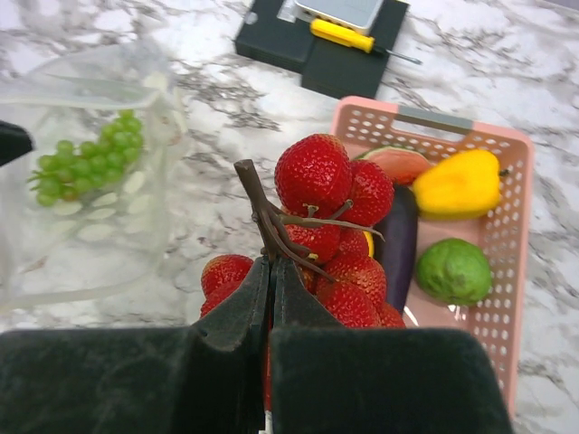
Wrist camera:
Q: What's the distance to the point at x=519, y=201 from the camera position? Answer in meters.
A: about 0.358 meters
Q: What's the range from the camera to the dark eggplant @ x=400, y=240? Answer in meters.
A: about 0.377 meters
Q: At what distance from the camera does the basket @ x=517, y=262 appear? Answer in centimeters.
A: about 34.0 centimeters
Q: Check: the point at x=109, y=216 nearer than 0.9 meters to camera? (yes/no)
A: yes
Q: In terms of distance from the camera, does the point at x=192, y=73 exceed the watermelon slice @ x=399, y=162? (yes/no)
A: yes
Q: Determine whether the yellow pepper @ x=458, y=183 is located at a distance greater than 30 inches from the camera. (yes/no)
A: no
